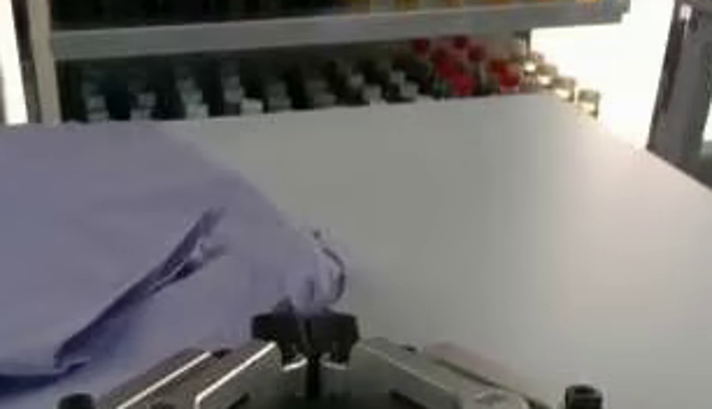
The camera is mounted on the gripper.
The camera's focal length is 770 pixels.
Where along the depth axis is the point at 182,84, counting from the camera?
119.3 centimetres or so.
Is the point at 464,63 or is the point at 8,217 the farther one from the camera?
the point at 464,63
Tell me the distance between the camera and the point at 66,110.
119.3 centimetres or so.
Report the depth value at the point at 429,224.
I'd estimate 43.8 centimetres.
